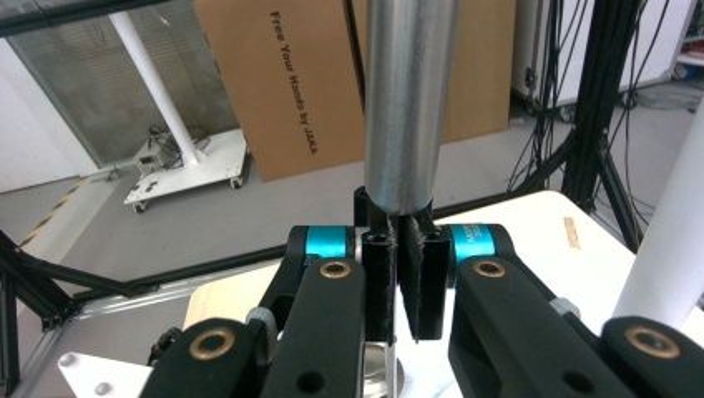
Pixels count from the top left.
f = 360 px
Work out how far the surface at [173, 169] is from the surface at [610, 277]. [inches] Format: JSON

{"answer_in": 89.3}

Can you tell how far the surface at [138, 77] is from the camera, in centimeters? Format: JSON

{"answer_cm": 228.1}

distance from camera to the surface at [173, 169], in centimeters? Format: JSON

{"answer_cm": 219.3}

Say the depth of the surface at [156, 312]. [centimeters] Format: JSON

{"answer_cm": 138.6}

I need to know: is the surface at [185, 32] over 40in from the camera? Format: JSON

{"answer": true}

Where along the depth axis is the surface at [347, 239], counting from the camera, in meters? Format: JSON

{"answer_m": 0.091}

